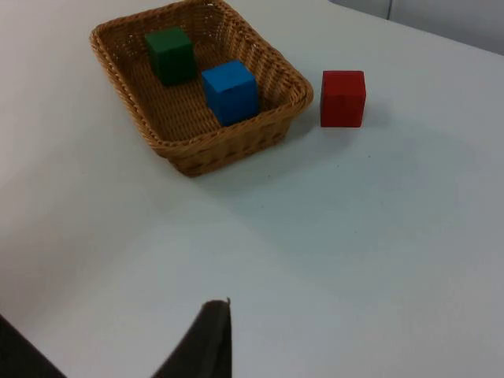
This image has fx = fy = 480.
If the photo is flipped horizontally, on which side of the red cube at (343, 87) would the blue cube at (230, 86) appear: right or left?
right

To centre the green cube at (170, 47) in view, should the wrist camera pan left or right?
left

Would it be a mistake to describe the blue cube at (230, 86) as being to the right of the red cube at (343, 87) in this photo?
yes

